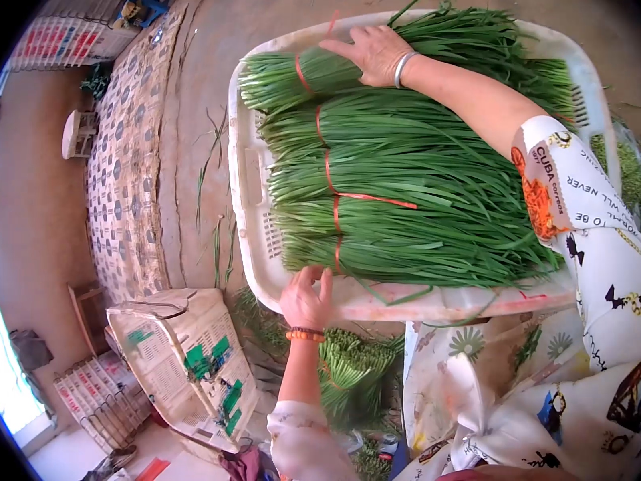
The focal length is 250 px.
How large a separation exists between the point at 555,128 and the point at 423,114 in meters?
0.225

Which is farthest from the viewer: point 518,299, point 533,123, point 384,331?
point 384,331

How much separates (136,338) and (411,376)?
1080mm

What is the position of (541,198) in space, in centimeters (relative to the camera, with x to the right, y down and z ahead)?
(16.5, -3.3, 12.7)

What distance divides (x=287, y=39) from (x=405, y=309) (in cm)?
46.7

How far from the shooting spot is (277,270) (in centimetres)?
45.5

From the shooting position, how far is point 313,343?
0.329 metres

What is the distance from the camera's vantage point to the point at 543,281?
281 mm

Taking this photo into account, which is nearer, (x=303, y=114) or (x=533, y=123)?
(x=533, y=123)

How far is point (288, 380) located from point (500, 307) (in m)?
0.322

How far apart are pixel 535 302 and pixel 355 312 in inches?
11.16

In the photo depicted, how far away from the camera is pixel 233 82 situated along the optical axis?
343mm

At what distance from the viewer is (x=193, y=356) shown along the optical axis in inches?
25.83

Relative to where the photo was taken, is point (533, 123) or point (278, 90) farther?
point (278, 90)

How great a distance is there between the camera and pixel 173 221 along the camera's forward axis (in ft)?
3.144

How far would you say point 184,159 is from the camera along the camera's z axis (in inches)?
34.62

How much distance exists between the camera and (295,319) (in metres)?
0.360

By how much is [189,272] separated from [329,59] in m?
1.016

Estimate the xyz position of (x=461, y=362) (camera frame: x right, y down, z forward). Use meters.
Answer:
(0.164, 0.144, 0.229)

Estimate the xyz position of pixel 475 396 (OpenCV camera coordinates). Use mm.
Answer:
(169, 175, 190)

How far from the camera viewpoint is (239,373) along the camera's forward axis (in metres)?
0.905

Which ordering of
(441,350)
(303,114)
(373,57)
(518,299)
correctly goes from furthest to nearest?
1. (303,114)
2. (441,350)
3. (518,299)
4. (373,57)

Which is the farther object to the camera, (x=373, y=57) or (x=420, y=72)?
(x=373, y=57)
